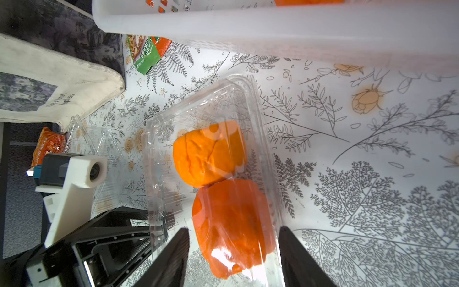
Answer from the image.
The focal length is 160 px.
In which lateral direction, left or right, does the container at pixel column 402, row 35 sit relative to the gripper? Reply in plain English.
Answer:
Measured against the claw, the container at pixel column 402, row 35 lies right.
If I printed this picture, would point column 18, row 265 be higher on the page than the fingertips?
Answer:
No.
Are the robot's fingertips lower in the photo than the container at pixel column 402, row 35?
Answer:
Yes.
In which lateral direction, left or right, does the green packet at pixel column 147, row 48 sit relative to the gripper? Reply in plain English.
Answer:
Measured against the claw, the green packet at pixel column 147, row 48 lies left.
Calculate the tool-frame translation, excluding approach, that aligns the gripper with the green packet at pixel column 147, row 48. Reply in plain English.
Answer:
The sideways and vertical offset from the gripper's axis to the green packet at pixel column 147, row 48 is 14.8 cm to the left and 10.3 cm up.
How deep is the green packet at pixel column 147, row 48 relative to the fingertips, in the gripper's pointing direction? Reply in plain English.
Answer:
Moving straight along its axis, the tool tip reaches the level of the green packet at pixel column 147, row 48 after 25.4 cm.
